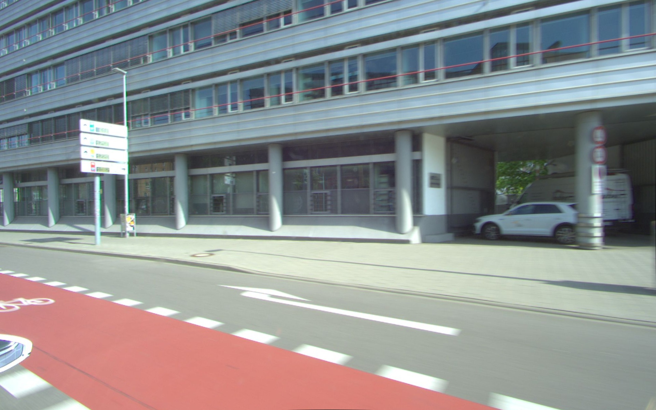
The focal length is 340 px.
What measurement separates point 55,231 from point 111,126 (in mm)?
12097

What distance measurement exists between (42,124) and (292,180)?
1770 cm

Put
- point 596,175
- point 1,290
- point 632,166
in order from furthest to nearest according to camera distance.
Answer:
point 632,166
point 596,175
point 1,290

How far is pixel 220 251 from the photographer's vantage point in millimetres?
11734

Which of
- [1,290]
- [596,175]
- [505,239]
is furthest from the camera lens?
[505,239]

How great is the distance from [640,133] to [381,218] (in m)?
11.2

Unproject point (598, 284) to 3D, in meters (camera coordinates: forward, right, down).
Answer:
(6.69, 5.38, 1.41)

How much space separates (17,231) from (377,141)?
87.6ft

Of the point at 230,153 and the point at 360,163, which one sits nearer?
the point at 360,163

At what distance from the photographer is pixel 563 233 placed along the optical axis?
40.0 ft

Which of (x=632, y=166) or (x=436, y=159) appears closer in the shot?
(x=436, y=159)

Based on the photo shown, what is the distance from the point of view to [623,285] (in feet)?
21.8

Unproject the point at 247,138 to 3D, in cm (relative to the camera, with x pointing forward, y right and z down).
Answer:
(1545, -372, -322)

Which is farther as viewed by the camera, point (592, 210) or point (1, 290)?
point (592, 210)

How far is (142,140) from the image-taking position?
18353 millimetres

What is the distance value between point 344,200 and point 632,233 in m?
13.7

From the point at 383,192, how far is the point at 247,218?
6.86 meters

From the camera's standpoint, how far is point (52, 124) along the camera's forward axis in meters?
22.3

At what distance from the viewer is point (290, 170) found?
55.0ft

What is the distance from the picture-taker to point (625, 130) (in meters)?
13.3

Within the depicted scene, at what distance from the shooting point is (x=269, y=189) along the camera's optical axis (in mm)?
17708

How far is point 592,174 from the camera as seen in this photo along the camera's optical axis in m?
10.7

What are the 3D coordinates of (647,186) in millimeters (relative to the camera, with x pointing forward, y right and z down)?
(14927, 14225, -1059)
